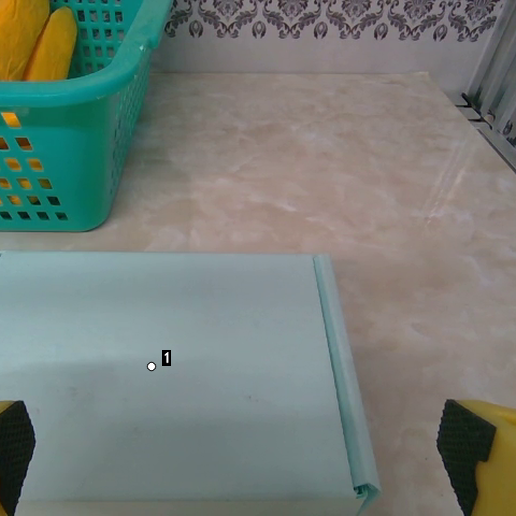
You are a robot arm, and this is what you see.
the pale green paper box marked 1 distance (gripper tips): 6.4 cm
